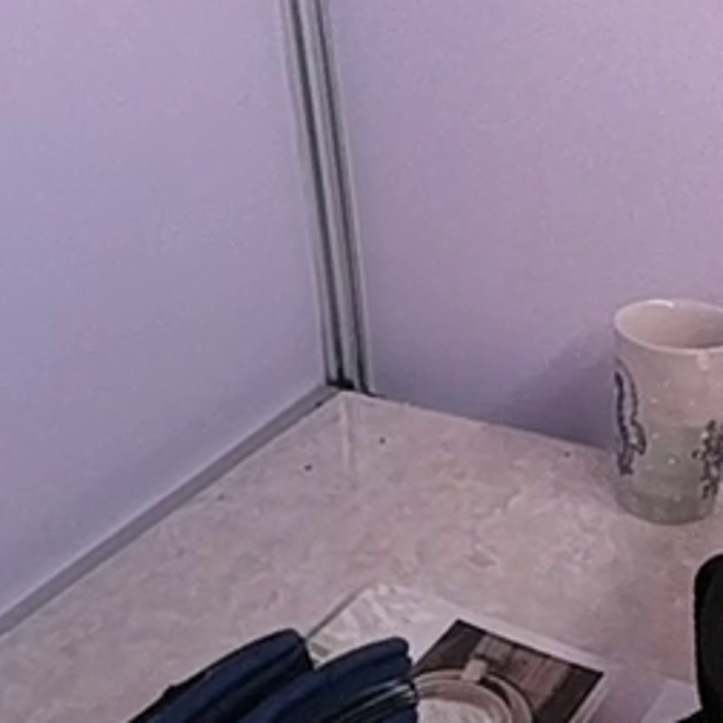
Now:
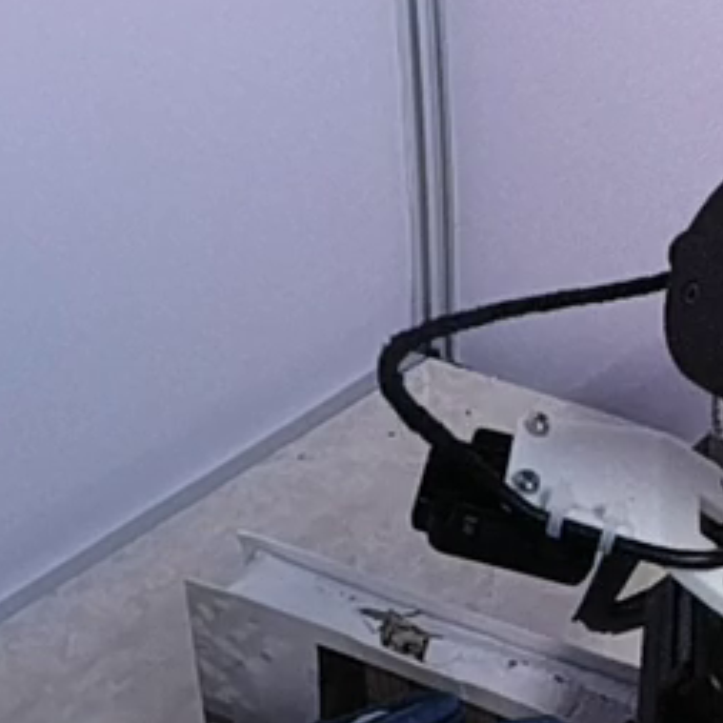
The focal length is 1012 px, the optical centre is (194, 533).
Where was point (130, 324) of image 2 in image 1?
[41, 382]
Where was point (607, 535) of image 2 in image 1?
moved
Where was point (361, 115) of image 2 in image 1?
[256, 159]
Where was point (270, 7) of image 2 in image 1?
[157, 61]
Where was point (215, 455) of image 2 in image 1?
[137, 503]
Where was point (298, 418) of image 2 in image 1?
[217, 460]
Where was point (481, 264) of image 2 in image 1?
[387, 294]
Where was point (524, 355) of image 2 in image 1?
[436, 379]
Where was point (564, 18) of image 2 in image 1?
[447, 47]
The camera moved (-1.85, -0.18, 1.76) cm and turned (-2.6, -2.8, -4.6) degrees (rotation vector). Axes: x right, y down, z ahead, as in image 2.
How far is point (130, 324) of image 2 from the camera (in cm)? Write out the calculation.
Match in image 1: (41, 382)
Lens distortion: small
Corrected for the turn = (41, 382) rotated by (2.6, 2.8, 4.6) degrees = (105, 326)
Disparity in x = 105 − 130 = -25 px
Pixels from centre = 105 − 194 = -89 px
Depth = (focal length × move right − pixels from centre × move ahead) ÷ disparity = (1012 × (-1.85) − (-89) × 1.76) ÷ (-25) = (-1872.2 − (-156.64)) ÷ (-25) = -1715.56 ÷ (-25) = 68.6 cm
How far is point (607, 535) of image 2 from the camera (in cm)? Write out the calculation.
Match in image 1: it moved, so can't triangulate
Depth by eye ≈ 24.1 cm
